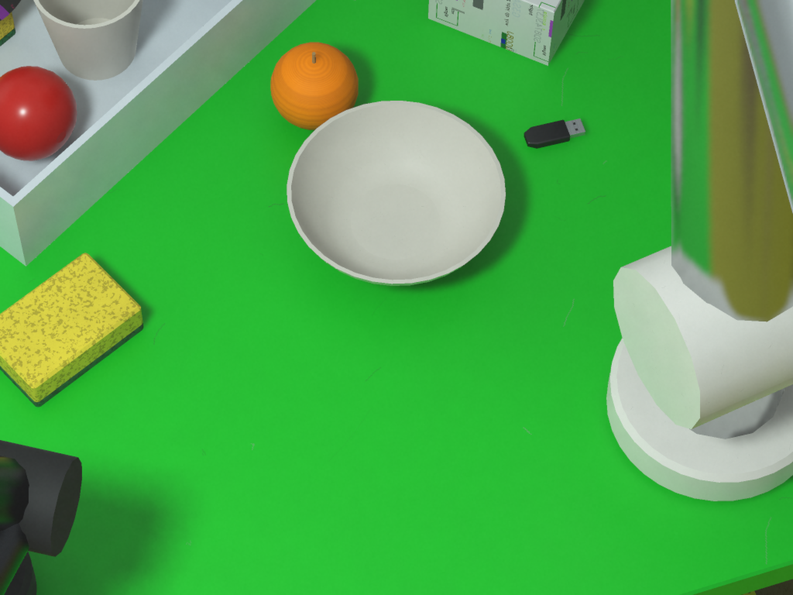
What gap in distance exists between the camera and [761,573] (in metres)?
1.58

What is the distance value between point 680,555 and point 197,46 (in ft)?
1.58

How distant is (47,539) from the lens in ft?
4.55

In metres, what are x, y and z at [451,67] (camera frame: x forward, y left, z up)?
(1.782, -0.040, 0.166)

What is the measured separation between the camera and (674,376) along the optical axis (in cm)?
151.0

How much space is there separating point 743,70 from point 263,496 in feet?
1.51

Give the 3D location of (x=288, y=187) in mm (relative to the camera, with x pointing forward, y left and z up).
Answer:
(1674, 73, 75)

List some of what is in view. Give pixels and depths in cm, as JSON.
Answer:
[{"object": "sponge", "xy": [65, 328], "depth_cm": 163.2}]

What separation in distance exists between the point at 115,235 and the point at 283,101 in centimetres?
15.0

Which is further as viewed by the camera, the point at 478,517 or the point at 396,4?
the point at 396,4

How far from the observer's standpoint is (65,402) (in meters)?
1.64

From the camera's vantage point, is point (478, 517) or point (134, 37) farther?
point (134, 37)

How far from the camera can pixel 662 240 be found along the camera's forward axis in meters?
1.71

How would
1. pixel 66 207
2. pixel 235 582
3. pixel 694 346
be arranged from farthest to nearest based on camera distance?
pixel 66 207 > pixel 235 582 > pixel 694 346

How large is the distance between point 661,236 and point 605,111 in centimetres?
11.1

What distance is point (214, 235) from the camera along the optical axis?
5.594 feet

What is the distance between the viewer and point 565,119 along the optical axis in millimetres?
1760

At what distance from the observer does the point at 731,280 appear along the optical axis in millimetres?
1453
